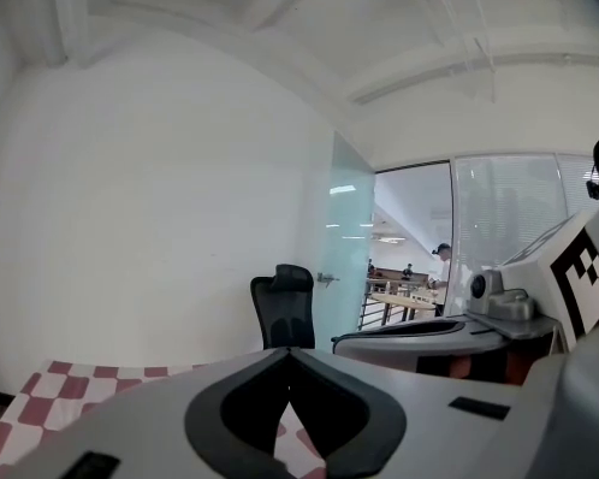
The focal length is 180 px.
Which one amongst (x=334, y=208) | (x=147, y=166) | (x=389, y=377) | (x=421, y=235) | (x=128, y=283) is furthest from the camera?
(x=421, y=235)

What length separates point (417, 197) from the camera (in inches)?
92.22

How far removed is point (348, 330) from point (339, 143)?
1.911 meters

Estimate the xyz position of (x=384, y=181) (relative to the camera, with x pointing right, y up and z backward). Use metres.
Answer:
(1.143, 0.800, -2.336)

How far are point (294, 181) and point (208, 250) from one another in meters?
0.810

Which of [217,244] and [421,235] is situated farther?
[421,235]

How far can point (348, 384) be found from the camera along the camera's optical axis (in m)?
0.059

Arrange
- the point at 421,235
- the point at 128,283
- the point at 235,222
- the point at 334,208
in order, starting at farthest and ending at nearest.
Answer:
the point at 421,235
the point at 334,208
the point at 235,222
the point at 128,283

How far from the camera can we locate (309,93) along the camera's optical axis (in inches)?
67.49

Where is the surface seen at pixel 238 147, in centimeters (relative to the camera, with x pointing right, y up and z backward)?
(-37.4, 59.0, -106.4)

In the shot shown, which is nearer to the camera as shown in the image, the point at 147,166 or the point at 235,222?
the point at 147,166

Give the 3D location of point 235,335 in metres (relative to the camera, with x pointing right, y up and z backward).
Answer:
(-0.412, -0.614, -1.030)

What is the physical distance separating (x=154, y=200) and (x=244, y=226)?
1.751 feet

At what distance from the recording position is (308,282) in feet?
4.082

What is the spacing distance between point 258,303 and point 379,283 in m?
2.503

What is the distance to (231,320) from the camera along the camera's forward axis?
3.352ft

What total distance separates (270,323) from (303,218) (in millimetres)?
825

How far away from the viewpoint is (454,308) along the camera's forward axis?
1319mm

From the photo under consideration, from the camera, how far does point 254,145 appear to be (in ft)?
3.736

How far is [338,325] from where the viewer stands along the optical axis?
5.506 feet

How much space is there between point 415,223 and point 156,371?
3.274 metres

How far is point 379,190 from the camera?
248.2cm

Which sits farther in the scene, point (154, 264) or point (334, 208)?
point (334, 208)
